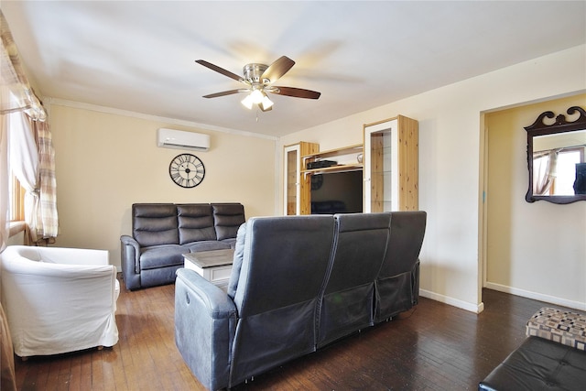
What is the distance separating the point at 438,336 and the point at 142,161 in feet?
14.7

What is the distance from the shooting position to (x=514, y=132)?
341 cm

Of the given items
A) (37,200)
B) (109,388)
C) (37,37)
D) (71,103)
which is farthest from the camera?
(71,103)

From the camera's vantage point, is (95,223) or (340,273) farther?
(95,223)

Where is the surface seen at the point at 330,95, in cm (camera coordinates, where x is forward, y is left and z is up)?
(346, -48, 127)

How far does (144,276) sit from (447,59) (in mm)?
4096

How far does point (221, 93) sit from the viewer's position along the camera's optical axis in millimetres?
2703

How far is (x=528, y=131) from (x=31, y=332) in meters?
5.10

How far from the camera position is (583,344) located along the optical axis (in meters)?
1.41

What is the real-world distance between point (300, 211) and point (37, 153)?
353 cm

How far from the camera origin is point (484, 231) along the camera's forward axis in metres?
3.65

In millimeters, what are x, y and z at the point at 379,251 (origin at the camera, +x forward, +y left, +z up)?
(2100, -669, -432)

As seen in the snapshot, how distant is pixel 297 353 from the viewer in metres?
1.78

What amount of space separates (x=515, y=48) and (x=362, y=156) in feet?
6.44

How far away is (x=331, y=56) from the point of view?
249 centimetres

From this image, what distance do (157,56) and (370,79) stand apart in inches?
84.3

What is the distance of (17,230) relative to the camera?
102 inches

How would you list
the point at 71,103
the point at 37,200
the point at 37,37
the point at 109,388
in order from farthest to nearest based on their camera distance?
the point at 71,103
the point at 37,200
the point at 37,37
the point at 109,388

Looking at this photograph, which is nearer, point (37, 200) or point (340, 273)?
point (340, 273)

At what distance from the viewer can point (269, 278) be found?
152 cm

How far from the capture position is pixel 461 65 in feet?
8.70

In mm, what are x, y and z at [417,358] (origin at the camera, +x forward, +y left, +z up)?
(2002, -921, -1201)

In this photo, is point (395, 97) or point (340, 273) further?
point (395, 97)
